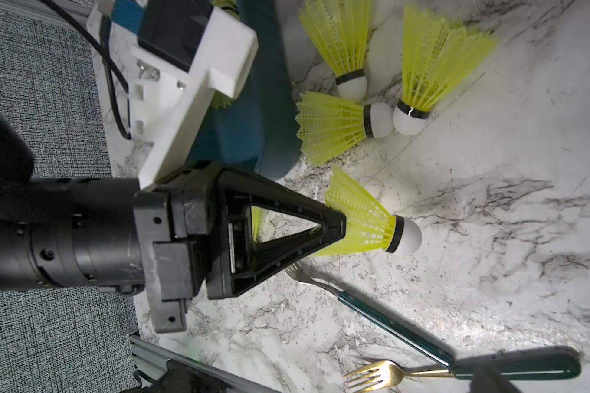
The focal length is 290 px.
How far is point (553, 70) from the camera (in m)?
0.189
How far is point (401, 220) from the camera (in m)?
0.217
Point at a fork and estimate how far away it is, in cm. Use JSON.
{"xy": [388, 324], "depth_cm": 27.4}
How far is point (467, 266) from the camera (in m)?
0.234
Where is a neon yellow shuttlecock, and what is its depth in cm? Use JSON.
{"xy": [336, 123], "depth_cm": 24.8}
